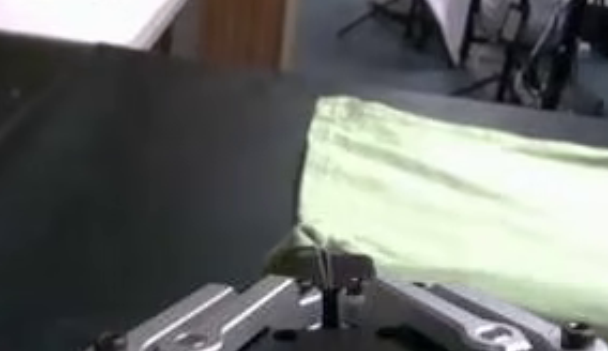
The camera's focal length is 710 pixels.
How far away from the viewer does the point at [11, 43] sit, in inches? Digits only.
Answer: 21.3
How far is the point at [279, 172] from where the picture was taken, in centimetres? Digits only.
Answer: 42.3
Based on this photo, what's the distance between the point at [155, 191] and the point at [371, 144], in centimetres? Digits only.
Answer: 14.9
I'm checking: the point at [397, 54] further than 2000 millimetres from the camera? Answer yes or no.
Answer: Yes
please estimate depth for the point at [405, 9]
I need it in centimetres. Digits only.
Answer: 370.6
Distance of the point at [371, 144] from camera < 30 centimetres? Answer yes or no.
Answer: No
